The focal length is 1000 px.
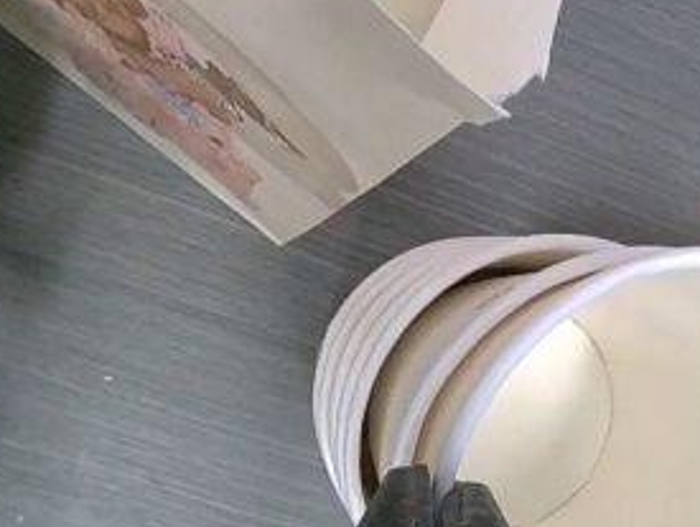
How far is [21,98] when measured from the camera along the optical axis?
358mm

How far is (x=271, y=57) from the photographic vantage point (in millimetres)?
158

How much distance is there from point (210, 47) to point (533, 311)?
0.273 feet

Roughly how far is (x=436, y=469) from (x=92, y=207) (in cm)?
24.9

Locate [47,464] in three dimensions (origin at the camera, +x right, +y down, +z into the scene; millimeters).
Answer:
(-106, 71, 356)

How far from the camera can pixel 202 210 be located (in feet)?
1.201

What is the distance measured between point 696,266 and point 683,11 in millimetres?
282

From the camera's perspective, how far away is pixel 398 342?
0.230 m

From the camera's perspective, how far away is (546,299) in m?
0.147

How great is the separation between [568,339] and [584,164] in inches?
6.76

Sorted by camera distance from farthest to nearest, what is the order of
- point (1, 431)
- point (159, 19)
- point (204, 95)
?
point (1, 431) → point (204, 95) → point (159, 19)

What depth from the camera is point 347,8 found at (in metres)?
0.112

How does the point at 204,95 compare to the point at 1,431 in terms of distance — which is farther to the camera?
the point at 1,431

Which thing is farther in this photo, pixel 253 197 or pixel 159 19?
pixel 253 197

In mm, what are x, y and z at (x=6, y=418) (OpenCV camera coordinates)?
(-118, 54, 355)

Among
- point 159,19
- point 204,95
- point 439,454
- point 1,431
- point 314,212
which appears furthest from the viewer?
point 1,431

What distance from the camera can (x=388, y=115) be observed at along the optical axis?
0.469 feet

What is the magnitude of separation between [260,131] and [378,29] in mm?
113

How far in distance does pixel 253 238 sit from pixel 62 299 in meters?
0.069

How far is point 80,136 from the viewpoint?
0.361 meters

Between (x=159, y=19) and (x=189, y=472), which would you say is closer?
(x=159, y=19)

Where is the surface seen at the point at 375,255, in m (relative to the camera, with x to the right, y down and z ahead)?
(0.010, -0.002, 0.376)

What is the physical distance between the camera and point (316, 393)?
1.034 feet
